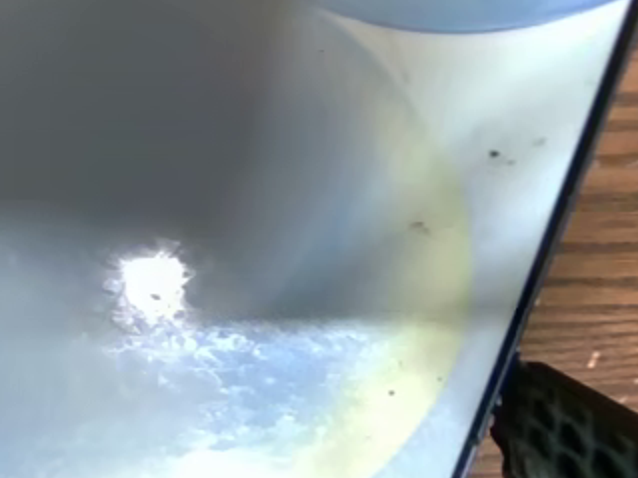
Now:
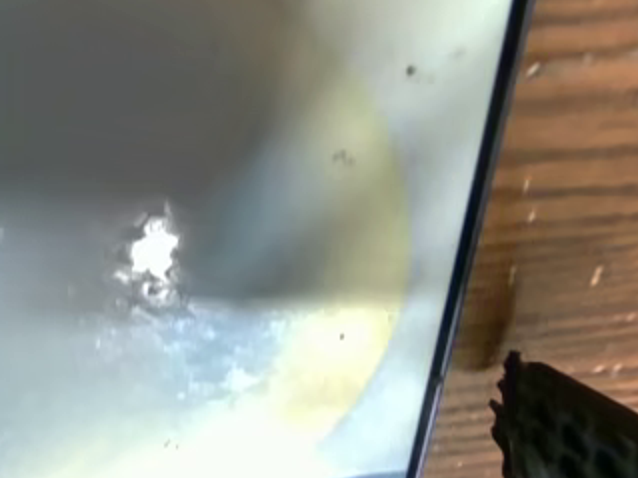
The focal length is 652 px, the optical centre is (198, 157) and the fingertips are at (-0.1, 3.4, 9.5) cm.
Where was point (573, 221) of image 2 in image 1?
[574, 308]
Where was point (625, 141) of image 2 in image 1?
[626, 238]
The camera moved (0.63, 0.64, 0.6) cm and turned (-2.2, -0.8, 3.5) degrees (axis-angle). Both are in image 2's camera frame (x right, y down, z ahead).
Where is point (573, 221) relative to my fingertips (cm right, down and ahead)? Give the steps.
Same point in image 1: (574, 308)
Lens distortion: small
With the camera's turn undone = (574, 308) rotated by (2.2, 0.8, -3.5) degrees = (591, 260)
Parallax in y = 260 - 221 = 39 px
Pixels from centre = 260 - 157 = 103 px
Depth = (focal length · move down - pixels from centre · move ahead) / parallax = (652 · 0.64 - 103 · 0.6) / 39 = (417.28 - 61.8) / 39 = 355.48 / 39 = 9.1 cm
Right of the camera = (x - centre x) · depth / focal length = (573 - 198) · 9.1 / 652 = 5.2 cm
Down from the camera = (y - centre y) · depth / focal length = (221 - 157) · 9.1 / 652 = 0.9 cm
Offset = (right, down, depth) - fingertips = (5.2, 0.9, 9.1) - (-0.1, 3.4, 9.5) = (5.3, -2.5, -0.4) cm
Would closing now pinch that exact spot? no
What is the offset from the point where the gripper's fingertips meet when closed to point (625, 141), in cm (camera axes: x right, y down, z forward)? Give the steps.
Same point in image 1: (626, 238)
Lens distortion: small
With the camera's turn undone = (626, 238) rotated by (2.2, 0.8, -3.5) degrees = (641, 187)
Parallax in y = 187 - 141 = 46 px
Pixels from centre = 187 - 157 = 30 px
Depth = (focal length · move down - pixels from centre · move ahead) / parallax = (652 · 0.64 - 30 · 0.6) / 46 = (417.28 - 18) / 46 = 399.28 / 46 = 8.7 cm
Right of the camera = (x - centre x) · depth / focal length = (625 - 198) · 8.7 / 652 = 5.7 cm
Down from the camera = (y - centre y) · depth / focal length = (141 - 157) · 8.7 / 652 = -0.2 cm
Offset = (right, down, depth) - fingertips = (5.7, -0.2, 8.7) - (-0.1, 3.4, 9.5) = (5.8, -3.6, -0.8) cm
Would closing now pinch that exact spot? no
